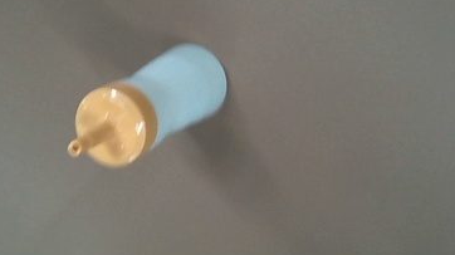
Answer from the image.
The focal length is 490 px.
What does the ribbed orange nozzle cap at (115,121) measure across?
roughly 2.2 in
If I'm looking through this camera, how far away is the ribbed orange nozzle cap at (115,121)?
12.7 in, roughly.
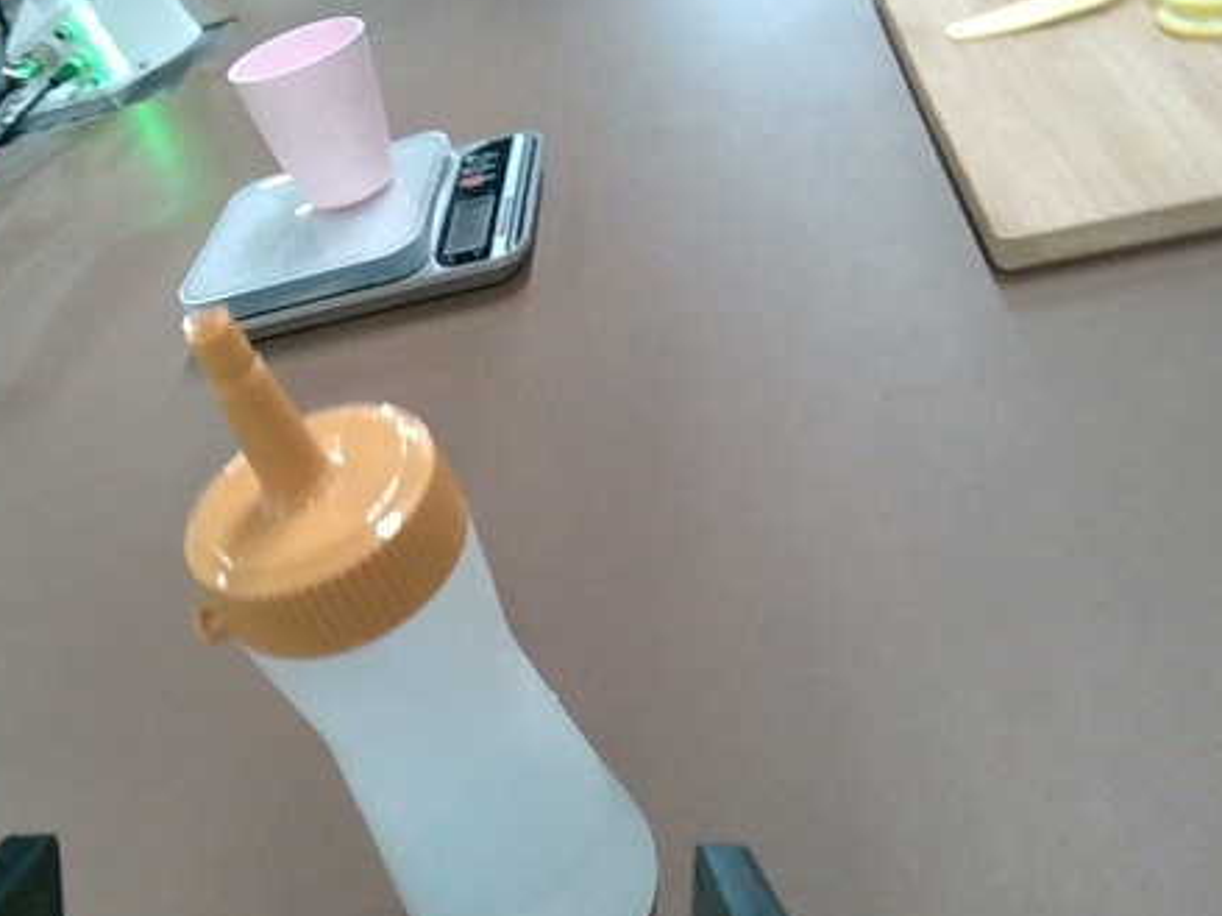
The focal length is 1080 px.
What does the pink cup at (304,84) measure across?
roughly 2.6 in
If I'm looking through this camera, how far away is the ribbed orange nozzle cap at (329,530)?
7.6 in, roughly.
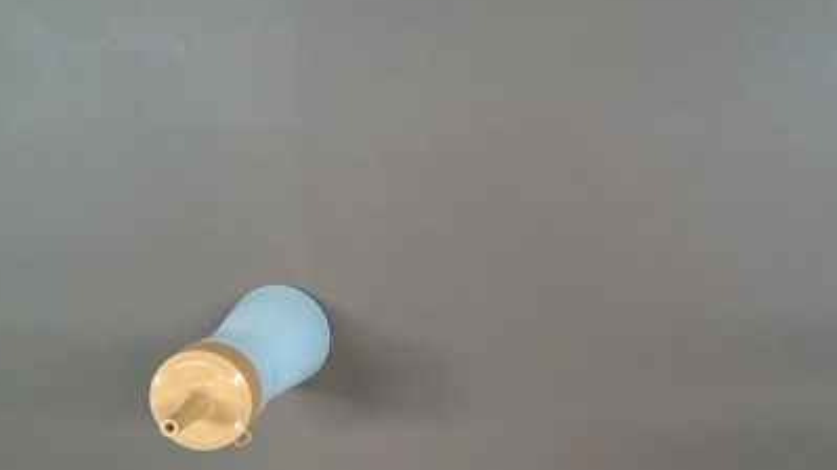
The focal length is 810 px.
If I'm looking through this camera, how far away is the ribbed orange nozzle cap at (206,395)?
16.0 in, roughly.
